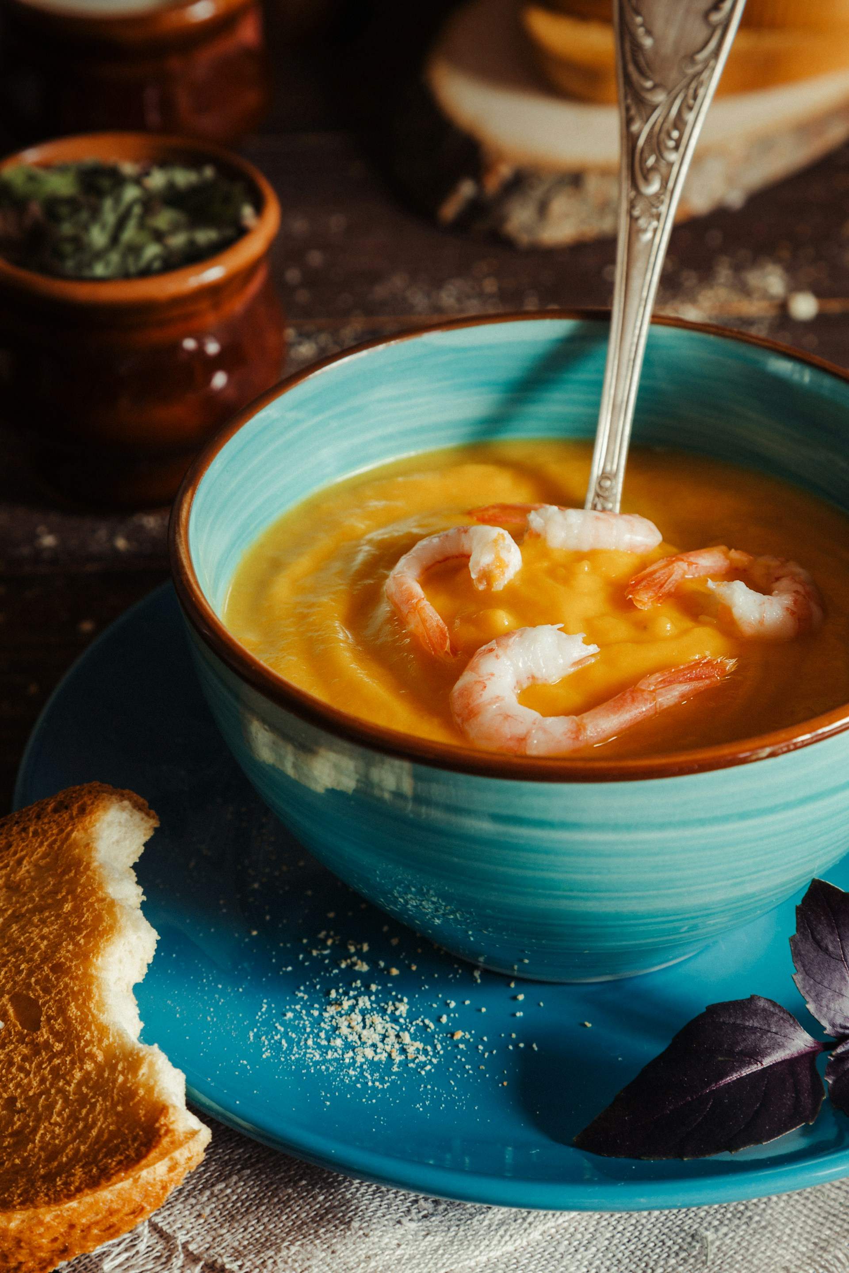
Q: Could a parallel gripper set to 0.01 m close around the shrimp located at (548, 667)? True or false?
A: False.
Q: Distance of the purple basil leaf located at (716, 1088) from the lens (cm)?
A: It's roughly 32.4 cm from the lens.
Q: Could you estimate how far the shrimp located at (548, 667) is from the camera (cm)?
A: Estimated at 36.1 cm.
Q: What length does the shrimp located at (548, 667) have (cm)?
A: Probably 5.1 cm.
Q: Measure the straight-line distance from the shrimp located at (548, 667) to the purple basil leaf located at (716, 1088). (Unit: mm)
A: ~82 mm
